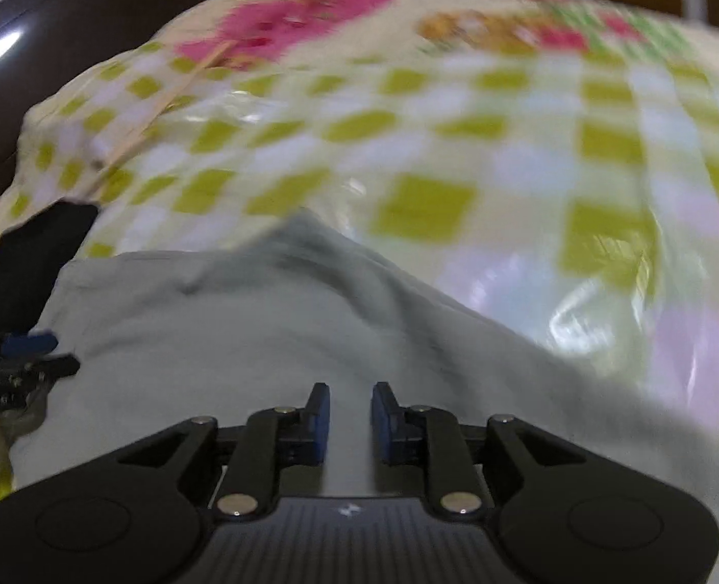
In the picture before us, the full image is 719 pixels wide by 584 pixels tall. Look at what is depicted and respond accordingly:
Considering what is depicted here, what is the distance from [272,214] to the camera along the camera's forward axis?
0.273 m

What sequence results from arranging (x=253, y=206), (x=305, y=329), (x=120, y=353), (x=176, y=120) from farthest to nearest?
(x=176, y=120)
(x=253, y=206)
(x=120, y=353)
(x=305, y=329)

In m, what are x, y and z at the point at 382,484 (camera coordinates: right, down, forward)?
(0.009, 0.075, 0.136)

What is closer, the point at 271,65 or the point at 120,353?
the point at 120,353

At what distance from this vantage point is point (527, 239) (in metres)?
0.188

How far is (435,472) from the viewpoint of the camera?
6.6 centimetres

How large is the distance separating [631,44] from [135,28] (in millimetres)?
1074

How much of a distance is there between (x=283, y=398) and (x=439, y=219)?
0.130 meters

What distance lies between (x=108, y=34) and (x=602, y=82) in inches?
40.78

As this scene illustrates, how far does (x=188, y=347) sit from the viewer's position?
8.32 inches

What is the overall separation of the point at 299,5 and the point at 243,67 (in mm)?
380

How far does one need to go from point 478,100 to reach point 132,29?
3.065ft

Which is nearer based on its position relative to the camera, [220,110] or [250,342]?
[250,342]

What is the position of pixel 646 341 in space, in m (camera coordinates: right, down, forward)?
(0.131, 0.021, 0.137)

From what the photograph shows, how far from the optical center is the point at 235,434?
8.6cm

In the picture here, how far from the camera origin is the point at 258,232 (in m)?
0.264

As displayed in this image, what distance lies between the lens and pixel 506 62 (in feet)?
1.219

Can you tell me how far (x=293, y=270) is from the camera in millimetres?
210

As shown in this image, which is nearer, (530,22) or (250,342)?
(250,342)

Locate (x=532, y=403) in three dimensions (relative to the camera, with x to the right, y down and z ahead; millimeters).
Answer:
(69, 44, 137)

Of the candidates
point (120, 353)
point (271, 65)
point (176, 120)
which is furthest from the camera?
point (271, 65)

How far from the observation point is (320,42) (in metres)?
0.645

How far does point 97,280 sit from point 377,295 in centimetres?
27.7
